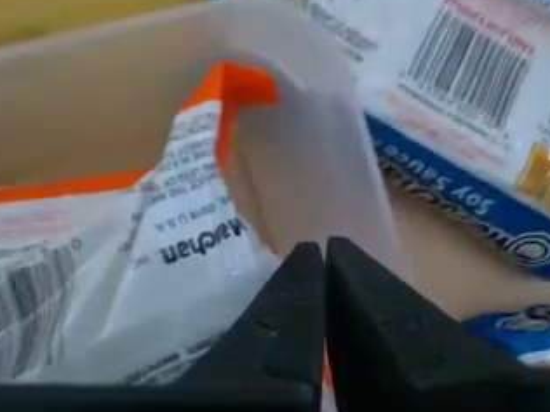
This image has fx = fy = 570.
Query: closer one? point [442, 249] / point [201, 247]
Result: point [201, 247]
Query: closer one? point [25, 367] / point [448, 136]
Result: point [25, 367]
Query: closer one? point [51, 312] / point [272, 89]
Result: point [51, 312]
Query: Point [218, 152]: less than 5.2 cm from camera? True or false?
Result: false
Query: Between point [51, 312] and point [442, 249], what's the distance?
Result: about 12.4 cm
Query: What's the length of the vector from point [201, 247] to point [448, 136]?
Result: about 7.8 cm
